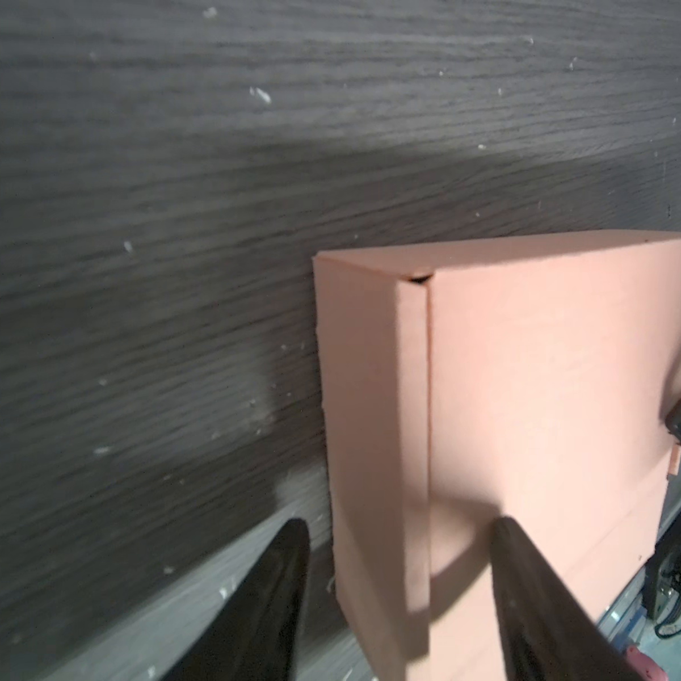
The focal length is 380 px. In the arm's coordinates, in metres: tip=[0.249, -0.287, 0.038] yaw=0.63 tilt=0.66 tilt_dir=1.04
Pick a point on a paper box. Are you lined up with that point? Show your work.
Paper box: pixel (509, 356)
Going straight down, the gripper lands at: (393, 545)
Offset right in the image ≈ 0.019 m
Offset up in the image ≈ 0.047 m
Image right, in the arm's axes = (cos(yaw), sin(yaw)) = (cos(0.63), sin(0.63)) = (0.808, 0.589)
Image up, in the arm's axes = (-sin(yaw), cos(yaw)) = (-0.589, 0.808)
Move = offset right × image right + offset up × image up = 0.019 × (0.808, 0.589) + 0.047 × (-0.589, 0.808) = (-0.012, 0.049) m
Target = tip + move = (0.249, -0.287) + (-0.012, 0.049) = (0.237, -0.238) m
Length of the move = √((-0.012)² + 0.049²) = 0.050 m
Lined up (within 0.02 m)? 0.050 ≥ 0.02, so no
